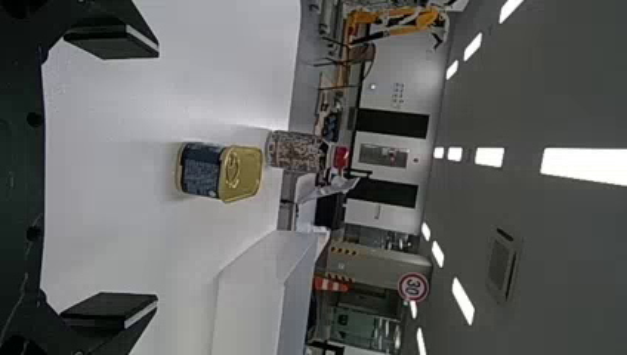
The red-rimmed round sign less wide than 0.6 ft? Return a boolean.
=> false
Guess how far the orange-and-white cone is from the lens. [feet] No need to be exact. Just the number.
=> 15
